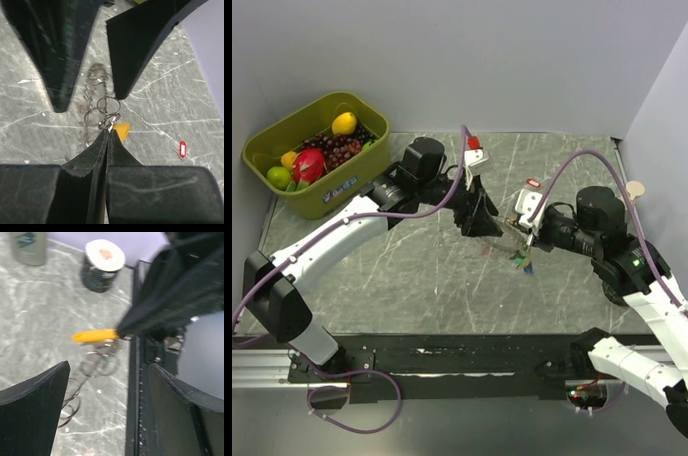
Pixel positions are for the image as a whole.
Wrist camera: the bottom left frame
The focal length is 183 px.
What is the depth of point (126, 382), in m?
0.47
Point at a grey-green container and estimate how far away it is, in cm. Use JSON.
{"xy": [28, 247], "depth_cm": 43.4}
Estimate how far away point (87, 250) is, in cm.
44.9
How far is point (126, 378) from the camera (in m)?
0.47
